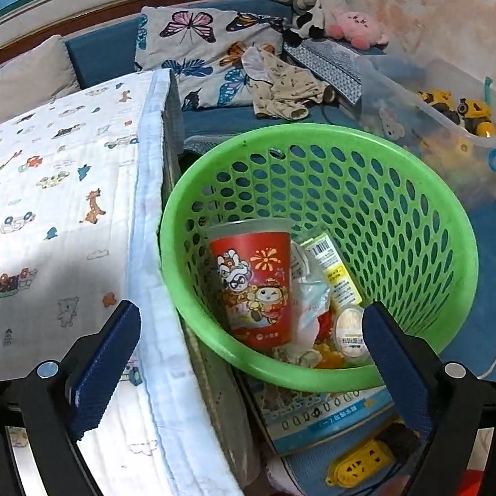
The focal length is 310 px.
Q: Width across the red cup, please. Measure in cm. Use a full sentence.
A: Measured across, the red cup comes to 6.1 cm.
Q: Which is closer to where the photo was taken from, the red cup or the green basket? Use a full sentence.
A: Of the red cup and the green basket, nearest the camera position is the red cup.
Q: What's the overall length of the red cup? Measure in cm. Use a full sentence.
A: Tip to tip, the red cup measures about 11.6 cm.
